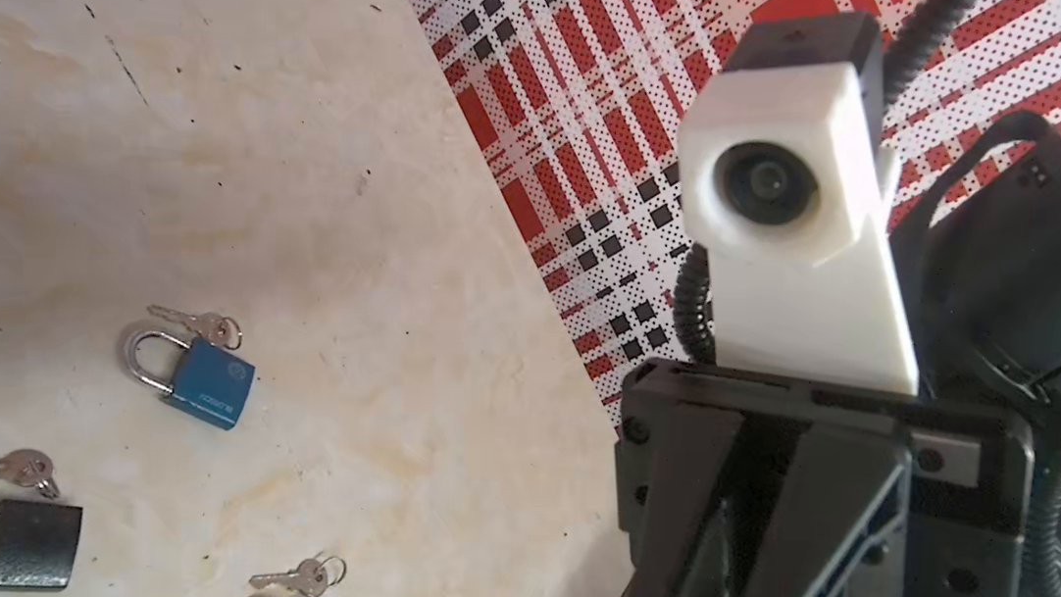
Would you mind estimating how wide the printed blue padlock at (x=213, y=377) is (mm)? 35 millimetres
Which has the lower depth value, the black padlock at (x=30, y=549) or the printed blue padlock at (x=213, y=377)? the black padlock
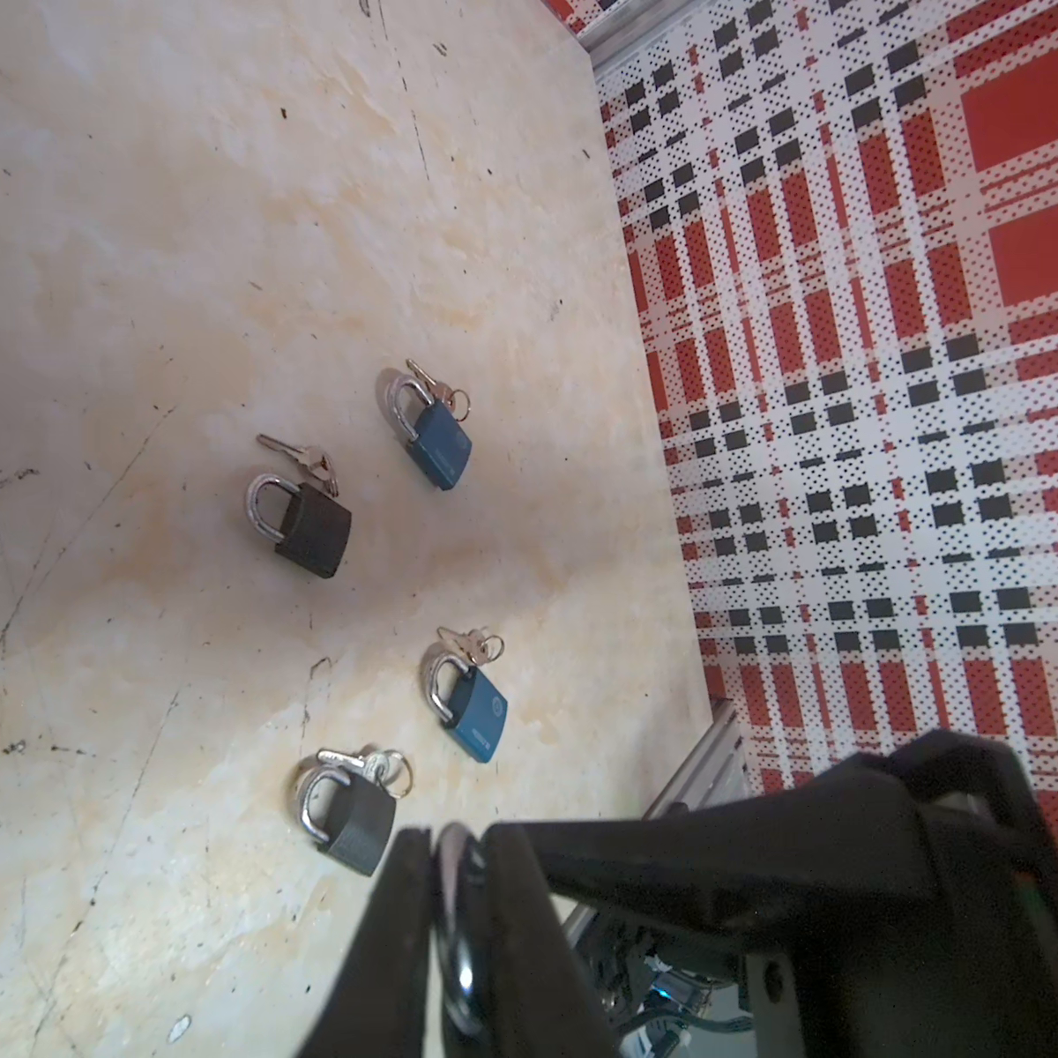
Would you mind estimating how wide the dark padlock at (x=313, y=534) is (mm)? 32 millimetres
